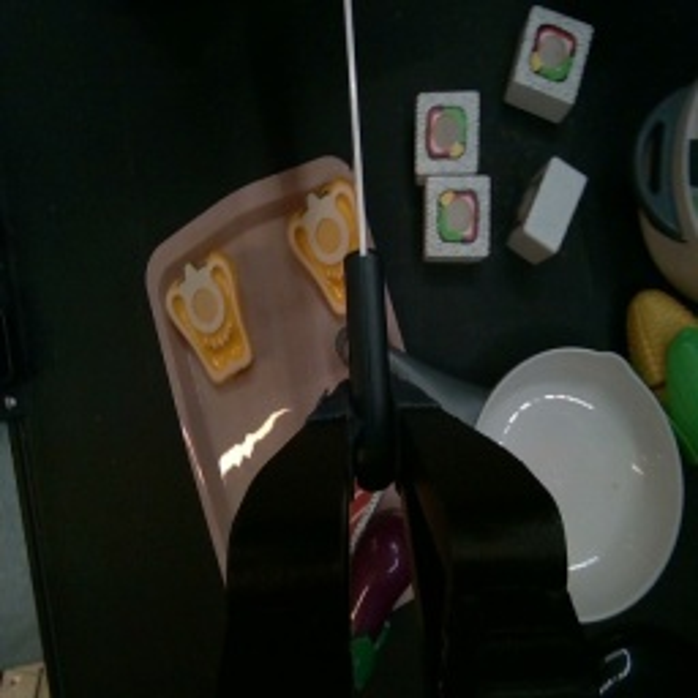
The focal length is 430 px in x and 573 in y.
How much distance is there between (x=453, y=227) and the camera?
0.25 metres

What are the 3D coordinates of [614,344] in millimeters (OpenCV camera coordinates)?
(165, -1, 266)

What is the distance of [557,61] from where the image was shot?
0.823 feet

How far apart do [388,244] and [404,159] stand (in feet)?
0.14

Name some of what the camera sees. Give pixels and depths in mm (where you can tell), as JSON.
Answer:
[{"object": "blade", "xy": [355, 113]}, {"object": "white bowl", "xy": [584, 440], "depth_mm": 260}]

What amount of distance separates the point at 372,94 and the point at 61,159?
0.22 m

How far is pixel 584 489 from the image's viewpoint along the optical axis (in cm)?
26.0

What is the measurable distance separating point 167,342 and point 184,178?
0.08m

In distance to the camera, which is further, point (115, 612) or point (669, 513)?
point (115, 612)

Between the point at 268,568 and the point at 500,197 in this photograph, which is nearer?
the point at 268,568

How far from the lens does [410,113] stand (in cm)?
27.7

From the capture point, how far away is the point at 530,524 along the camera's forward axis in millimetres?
73

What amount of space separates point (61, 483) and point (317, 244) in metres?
0.22

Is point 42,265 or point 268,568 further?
point 42,265

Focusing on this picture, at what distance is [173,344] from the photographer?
27.7 centimetres

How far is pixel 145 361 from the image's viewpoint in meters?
0.29

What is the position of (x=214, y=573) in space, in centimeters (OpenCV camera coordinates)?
(-9.1, 11.3, 28.3)

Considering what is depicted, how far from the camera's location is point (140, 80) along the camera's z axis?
0.29 metres
